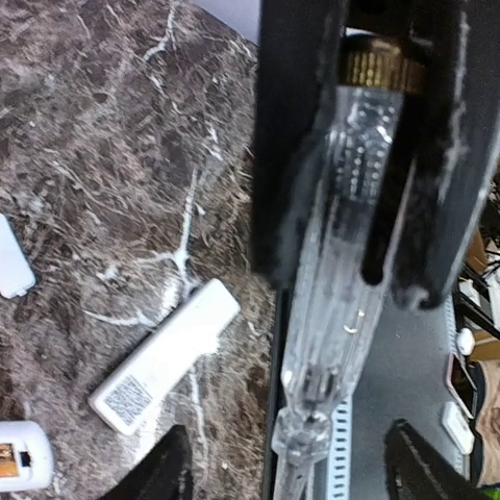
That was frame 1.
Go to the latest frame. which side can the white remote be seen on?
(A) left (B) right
A

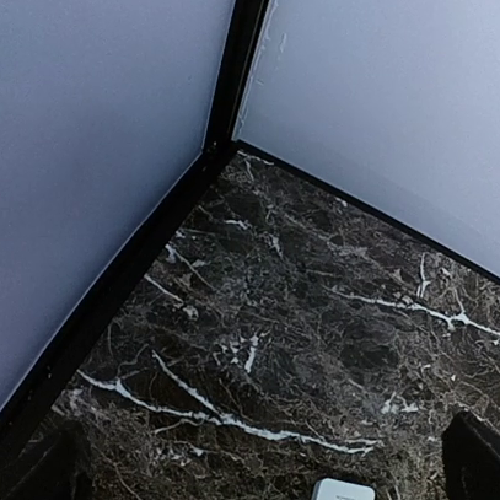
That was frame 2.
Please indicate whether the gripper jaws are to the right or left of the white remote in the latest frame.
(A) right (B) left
B

